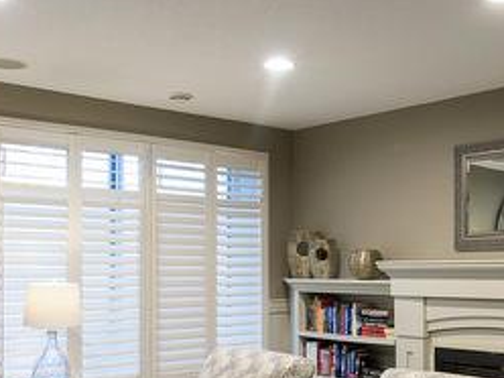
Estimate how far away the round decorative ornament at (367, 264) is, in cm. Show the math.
Edge pixels: (347, 258), (382, 258)
Actual size ≈ 25.8 cm
Apparent size = 382 − 347 = 35 px
Focal length ≈ 710 px
Depth = focal length × actual size ÷ apparent size = 710 × 25.8 ÷ 35 = 523.4 cm
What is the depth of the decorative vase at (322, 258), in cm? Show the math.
Edge pixels: (324, 237), (324, 278)
Actual size ≈ 33.0 cm
Apparent size = 278 − 237 = 41 px
Depth = focal length × actual size ÷ apparent size = 710 × 33.0 ÷ 41 = 571.5 cm
